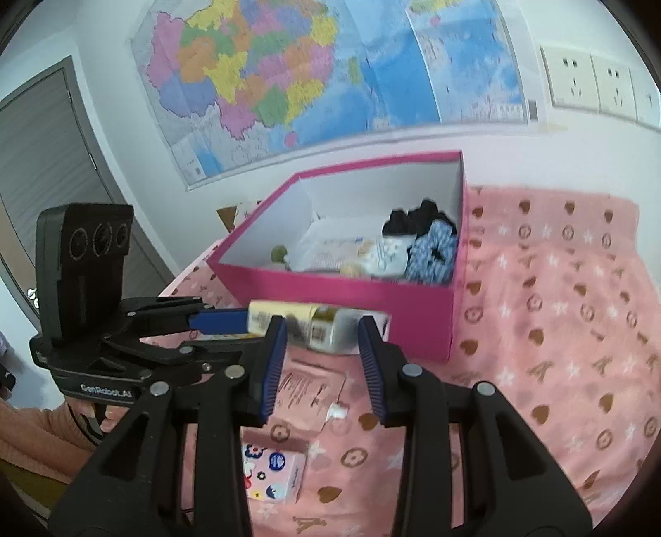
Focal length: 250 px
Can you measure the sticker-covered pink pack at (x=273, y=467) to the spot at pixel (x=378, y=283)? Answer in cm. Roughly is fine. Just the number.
17
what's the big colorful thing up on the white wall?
it's a map with regions in different colors and blue areas for the sea.
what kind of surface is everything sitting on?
it's all on a surface covered with a pink patterned cloth.
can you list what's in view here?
there's a pink and white open box with black and blue fabric items in it, a clear and yellowish package, a small patterned pack, a pink packet, a pink cloth, a wall map, wall outlets, a door and a black gripper.
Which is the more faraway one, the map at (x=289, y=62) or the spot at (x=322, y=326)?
map
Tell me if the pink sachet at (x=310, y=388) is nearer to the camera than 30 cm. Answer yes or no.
yes
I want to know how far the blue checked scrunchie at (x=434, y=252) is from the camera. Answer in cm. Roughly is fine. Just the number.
26
